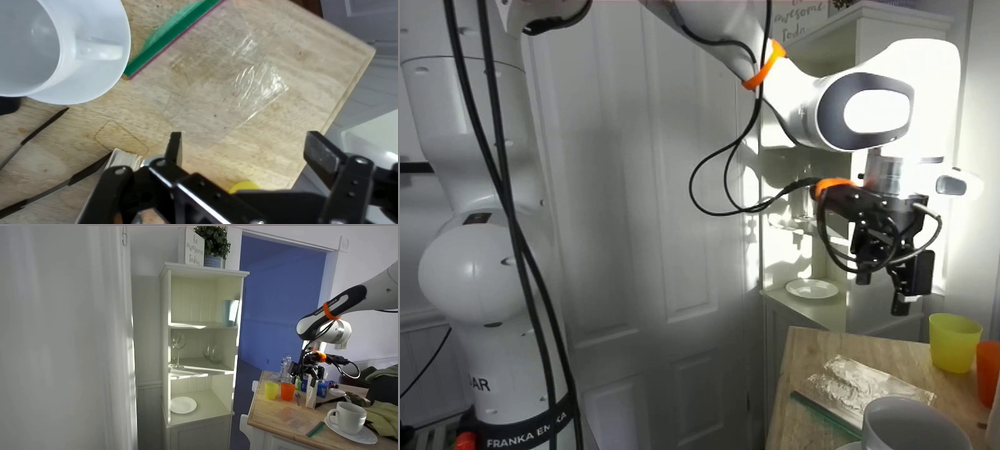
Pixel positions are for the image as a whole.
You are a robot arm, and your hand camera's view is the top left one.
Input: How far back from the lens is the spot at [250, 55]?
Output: I'd say 31.3 centimetres.
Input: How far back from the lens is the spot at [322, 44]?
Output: I'd say 31.9 centimetres.
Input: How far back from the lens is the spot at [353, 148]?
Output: I'd say 46.6 centimetres.
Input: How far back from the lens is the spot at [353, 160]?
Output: I'd say 11.6 centimetres.
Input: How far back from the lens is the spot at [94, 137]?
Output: I'd say 32.8 centimetres.
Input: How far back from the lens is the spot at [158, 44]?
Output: I'd say 29.0 centimetres.
